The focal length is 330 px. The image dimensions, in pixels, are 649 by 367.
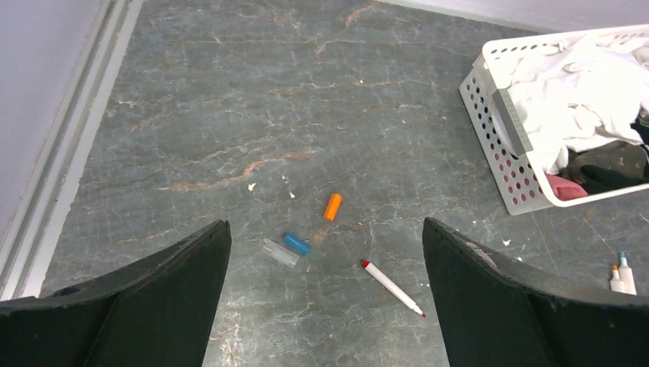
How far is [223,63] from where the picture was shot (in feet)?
1.396

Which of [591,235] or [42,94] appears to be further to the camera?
[591,235]

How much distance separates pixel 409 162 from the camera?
0.417m

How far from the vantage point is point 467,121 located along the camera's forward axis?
1.476 ft

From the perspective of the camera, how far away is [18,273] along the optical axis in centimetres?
32.0

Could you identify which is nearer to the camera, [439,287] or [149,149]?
[439,287]

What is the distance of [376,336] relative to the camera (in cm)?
34.7

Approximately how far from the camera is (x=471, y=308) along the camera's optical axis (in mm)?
98

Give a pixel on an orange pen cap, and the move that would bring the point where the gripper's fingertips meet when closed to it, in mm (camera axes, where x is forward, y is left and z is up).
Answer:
(333, 207), offset (227, -6, -8)

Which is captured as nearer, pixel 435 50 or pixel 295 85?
pixel 295 85

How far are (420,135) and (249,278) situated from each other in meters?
0.274

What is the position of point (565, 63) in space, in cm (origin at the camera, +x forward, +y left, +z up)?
(39.0, -28.0, 14.5)

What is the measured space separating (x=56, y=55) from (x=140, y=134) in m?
0.156

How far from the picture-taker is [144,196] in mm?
359

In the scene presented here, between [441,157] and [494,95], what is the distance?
94mm

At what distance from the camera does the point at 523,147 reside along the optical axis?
0.351 metres

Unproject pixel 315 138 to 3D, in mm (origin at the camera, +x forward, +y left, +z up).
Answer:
(411, 17, 58)

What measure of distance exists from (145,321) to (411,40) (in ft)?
1.642

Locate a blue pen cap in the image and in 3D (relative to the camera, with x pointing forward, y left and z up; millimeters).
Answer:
(297,243), at (355, 35, -63)

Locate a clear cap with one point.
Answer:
[280, 253]
